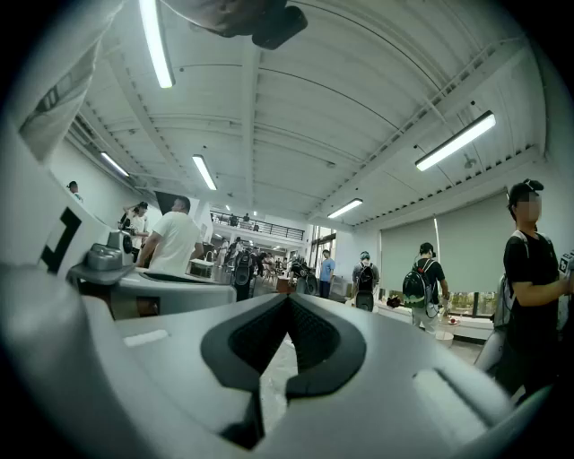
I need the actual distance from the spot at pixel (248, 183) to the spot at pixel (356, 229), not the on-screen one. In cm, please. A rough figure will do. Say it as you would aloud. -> three hundred ninety-six centimetres
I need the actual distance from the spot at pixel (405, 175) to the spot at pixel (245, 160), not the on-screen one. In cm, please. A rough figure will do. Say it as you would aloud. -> two hundred seventy-six centimetres
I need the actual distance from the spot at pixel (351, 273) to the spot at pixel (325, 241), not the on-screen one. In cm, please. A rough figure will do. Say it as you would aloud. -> one hundred eighty-one centimetres
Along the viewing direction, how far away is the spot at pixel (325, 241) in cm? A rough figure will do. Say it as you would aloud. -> five hundred seventy-seven centimetres
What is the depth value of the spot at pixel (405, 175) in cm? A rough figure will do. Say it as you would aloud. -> one hundred eighty-two centimetres
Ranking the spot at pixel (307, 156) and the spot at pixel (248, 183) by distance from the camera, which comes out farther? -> the spot at pixel (248, 183)
